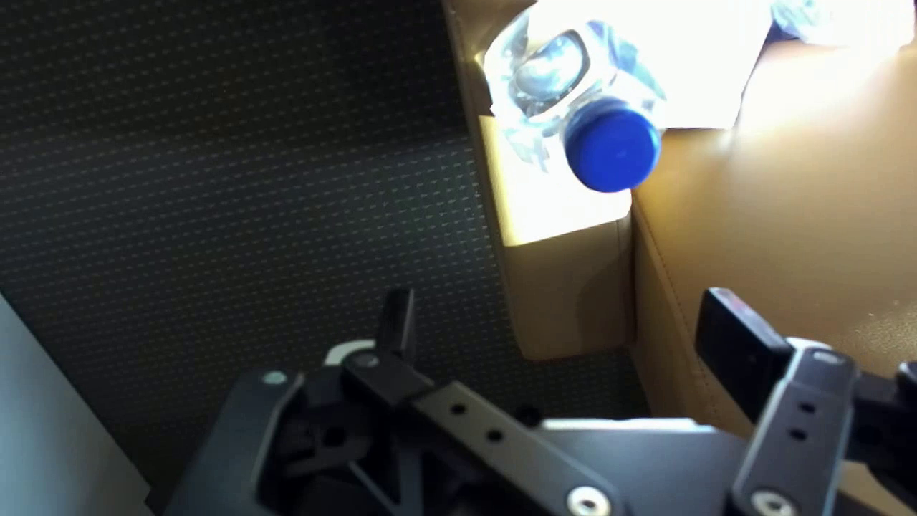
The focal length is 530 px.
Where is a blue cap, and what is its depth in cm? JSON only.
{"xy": [613, 148], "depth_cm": 17.1}
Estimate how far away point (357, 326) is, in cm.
113.2
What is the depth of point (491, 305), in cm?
112.4
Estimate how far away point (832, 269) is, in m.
0.309
